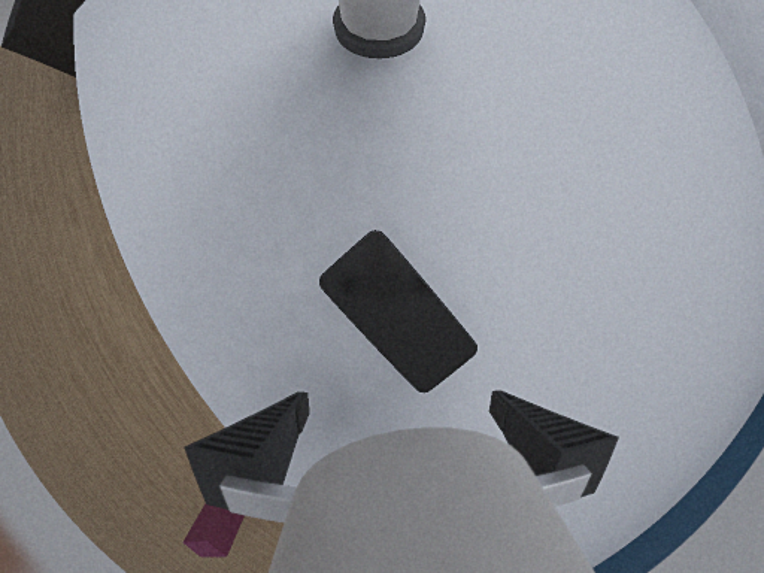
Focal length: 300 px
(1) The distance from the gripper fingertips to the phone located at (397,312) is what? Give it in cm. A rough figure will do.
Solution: 14 cm.
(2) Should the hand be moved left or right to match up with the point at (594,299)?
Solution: Right.
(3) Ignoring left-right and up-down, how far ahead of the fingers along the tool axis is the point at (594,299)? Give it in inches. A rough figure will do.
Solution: 6 in.
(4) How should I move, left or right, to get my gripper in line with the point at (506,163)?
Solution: Right.
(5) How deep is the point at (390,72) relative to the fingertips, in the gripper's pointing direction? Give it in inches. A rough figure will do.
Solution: 6 in.
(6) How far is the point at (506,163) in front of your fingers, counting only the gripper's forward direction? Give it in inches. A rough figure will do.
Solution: 6 in.
